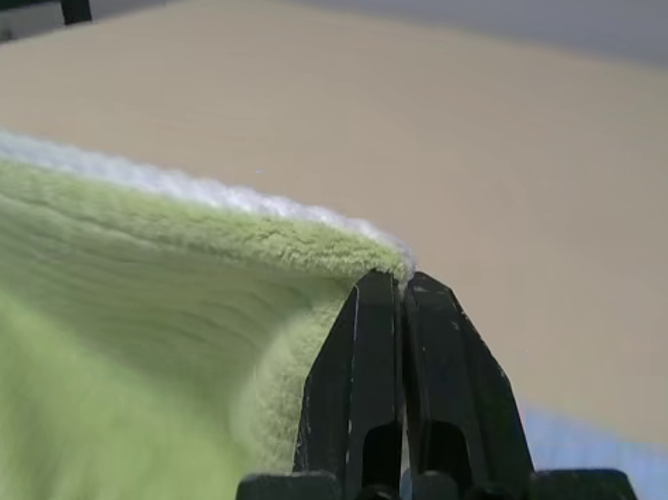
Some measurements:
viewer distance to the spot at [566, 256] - 43 centimeters
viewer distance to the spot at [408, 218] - 46 centimeters
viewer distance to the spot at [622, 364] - 34 centimeters
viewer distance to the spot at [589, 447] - 25 centimeters
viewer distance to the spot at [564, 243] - 45 centimeters
